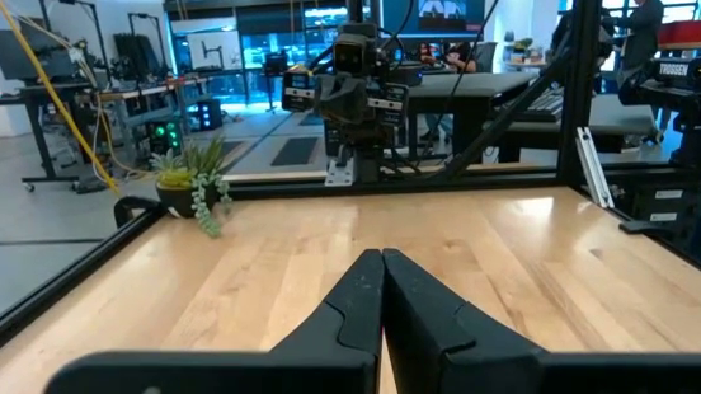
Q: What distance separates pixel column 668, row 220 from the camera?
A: 75.3 cm
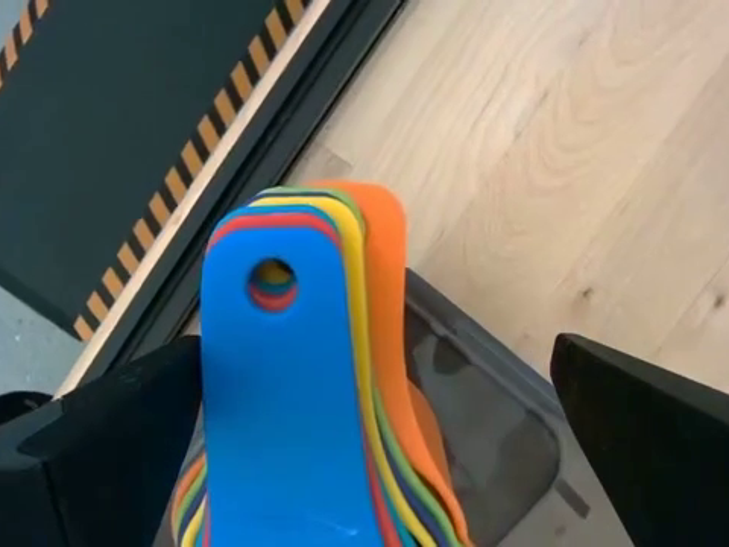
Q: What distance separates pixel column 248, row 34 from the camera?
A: 98.6 cm
